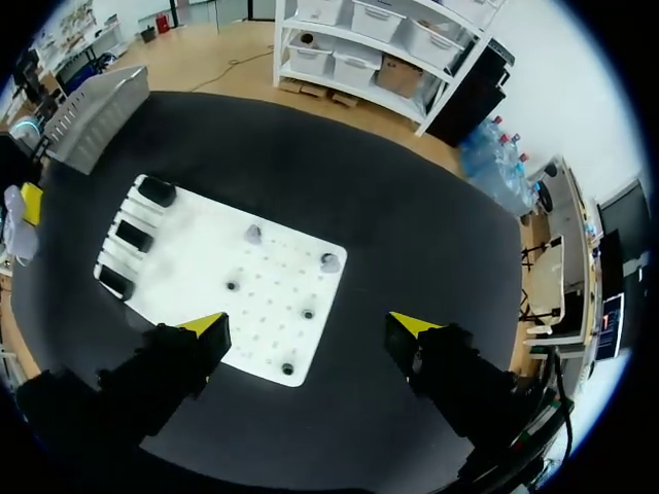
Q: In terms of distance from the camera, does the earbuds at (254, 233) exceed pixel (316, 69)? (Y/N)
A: N.
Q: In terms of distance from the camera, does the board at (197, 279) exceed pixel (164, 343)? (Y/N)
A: Y.
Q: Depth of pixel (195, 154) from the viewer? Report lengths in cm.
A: Around 25.2 centimetres.
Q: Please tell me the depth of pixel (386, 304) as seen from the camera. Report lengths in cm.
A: Around 23.3 centimetres.
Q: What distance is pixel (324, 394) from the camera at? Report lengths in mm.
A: Around 194 millimetres.
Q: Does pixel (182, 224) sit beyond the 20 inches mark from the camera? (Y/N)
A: N.
